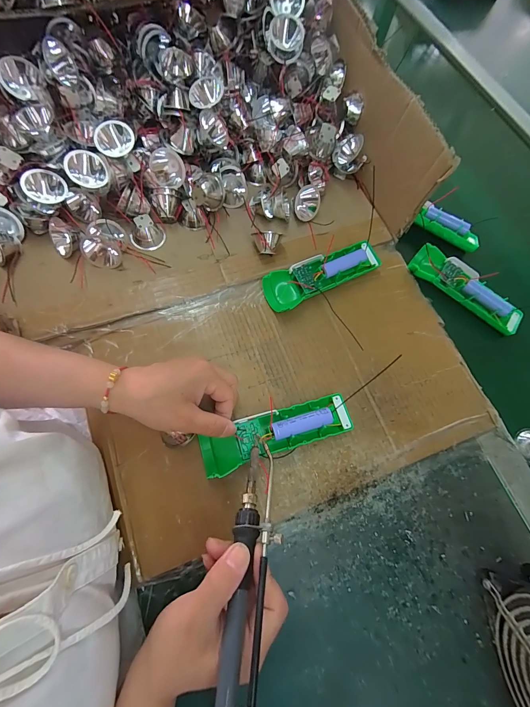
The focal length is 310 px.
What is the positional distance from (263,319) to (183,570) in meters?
0.274

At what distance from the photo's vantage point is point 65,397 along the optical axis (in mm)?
247

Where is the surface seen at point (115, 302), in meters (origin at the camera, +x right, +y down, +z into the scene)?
(-0.172, -0.058, 0.351)

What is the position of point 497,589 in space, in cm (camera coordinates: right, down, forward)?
(20.8, 21.1, 28.3)

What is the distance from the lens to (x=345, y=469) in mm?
331

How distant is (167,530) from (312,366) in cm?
22.8

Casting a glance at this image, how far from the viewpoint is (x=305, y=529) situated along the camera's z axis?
12.38 inches

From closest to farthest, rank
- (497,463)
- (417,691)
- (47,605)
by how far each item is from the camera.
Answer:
(47,605) → (417,691) → (497,463)

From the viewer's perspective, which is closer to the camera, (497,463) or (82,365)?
(82,365)

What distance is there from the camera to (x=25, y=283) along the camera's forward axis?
33.7 centimetres

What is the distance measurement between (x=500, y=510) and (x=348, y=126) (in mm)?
501

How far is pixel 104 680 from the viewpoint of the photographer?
202mm

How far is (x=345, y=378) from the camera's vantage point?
1.212ft

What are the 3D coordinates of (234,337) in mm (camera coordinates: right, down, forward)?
(-37, -19, 369)

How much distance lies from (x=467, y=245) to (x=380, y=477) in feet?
1.097

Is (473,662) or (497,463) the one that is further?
(497,463)

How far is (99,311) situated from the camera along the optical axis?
0.345 metres

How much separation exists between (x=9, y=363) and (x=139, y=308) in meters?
0.139

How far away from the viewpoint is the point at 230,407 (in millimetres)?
301

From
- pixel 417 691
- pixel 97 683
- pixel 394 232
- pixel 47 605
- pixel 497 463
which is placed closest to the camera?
pixel 47 605

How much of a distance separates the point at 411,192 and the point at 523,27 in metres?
0.712

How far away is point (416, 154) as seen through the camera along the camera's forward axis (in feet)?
1.180

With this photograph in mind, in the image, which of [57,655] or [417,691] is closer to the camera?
[57,655]
